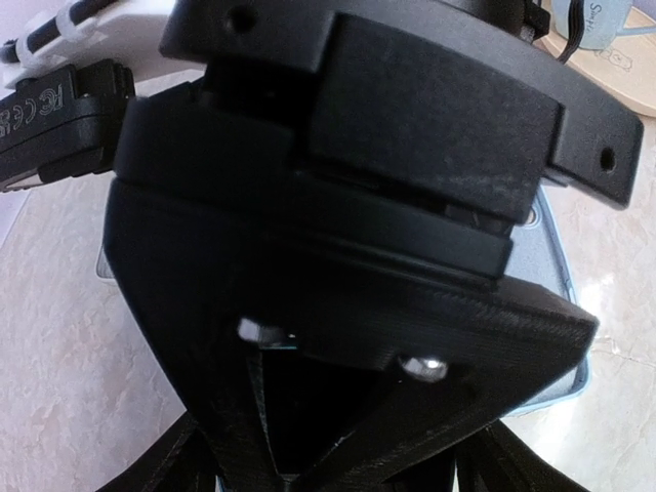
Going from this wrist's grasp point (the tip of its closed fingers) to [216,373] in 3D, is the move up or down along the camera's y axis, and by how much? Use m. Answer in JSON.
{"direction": "up", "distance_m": 0.032}

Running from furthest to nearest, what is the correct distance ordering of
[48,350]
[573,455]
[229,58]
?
[48,350]
[573,455]
[229,58]

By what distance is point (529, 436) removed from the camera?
162mm

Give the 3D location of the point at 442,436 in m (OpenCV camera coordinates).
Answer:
(0.019, 0.032, 0.054)

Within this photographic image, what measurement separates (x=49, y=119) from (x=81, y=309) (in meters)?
0.253

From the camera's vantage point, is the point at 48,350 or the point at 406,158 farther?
the point at 48,350

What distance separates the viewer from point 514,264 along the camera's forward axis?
198mm

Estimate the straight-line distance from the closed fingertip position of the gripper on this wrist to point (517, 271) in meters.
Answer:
0.155

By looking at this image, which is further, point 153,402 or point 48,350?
point 48,350

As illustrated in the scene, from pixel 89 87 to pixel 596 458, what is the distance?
0.276 m

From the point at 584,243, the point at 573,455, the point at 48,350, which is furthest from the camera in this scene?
the point at 48,350

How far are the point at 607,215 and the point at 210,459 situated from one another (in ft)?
0.872

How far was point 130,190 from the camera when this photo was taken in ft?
0.120

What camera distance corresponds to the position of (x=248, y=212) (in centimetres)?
3.7

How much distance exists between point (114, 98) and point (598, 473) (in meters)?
0.274

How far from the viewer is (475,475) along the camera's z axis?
7.9cm

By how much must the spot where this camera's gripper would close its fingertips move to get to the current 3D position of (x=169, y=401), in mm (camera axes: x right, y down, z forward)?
(-107, 52, 115)

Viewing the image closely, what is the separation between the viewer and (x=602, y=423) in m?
0.152

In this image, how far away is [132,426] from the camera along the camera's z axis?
0.674 feet

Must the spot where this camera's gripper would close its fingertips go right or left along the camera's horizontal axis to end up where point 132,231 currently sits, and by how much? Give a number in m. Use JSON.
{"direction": "left", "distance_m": 0.024}

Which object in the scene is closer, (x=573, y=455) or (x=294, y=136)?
(x=294, y=136)

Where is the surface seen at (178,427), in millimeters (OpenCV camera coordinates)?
(-38, 46, 78)

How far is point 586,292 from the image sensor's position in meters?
0.185

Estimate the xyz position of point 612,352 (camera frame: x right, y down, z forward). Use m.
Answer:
(0.172, 0.064, 0.167)

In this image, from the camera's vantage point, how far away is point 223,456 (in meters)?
0.064

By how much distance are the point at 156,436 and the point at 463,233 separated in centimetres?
24.4

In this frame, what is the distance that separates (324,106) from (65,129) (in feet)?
0.211
